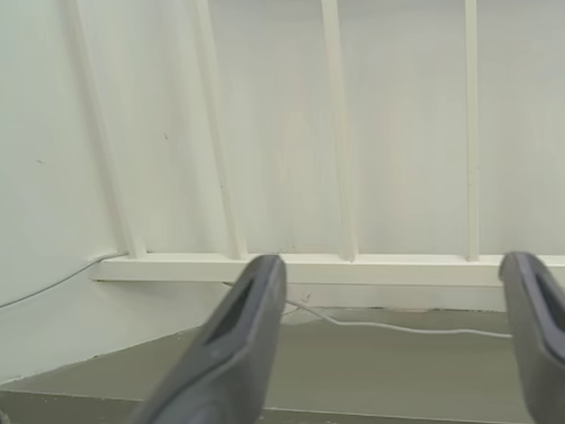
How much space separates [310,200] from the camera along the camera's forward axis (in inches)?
40.88

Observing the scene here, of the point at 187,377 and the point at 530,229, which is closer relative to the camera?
the point at 187,377

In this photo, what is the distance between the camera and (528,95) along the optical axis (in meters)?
0.853

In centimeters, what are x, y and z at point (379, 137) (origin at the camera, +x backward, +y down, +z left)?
(-96.3, -13.3, -17.4)

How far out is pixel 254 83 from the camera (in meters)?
1.001

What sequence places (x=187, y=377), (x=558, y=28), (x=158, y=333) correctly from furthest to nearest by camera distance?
1. (x=158, y=333)
2. (x=558, y=28)
3. (x=187, y=377)

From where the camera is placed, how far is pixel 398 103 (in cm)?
93.5

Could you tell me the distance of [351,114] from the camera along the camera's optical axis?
0.968 metres

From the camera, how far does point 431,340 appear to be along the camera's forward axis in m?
0.889

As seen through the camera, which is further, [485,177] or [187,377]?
[485,177]

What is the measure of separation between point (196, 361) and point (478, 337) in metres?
0.886

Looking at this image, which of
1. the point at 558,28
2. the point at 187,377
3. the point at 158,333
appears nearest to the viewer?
the point at 187,377

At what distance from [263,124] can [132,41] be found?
0.254 metres

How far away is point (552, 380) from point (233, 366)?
0.151 feet

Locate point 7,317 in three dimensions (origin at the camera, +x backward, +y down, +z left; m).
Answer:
(-0.925, 0.165, 0.423)

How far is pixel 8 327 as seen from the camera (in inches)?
36.57

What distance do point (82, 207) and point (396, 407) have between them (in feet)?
1.897

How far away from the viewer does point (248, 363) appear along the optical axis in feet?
0.268

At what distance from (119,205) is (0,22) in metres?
0.301

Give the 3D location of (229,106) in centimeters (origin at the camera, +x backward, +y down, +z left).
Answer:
(-98.9, -18.3, 8.7)

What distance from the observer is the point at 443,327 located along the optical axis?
36.25 inches

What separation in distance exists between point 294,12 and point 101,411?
0.712m

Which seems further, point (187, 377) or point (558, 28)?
point (558, 28)
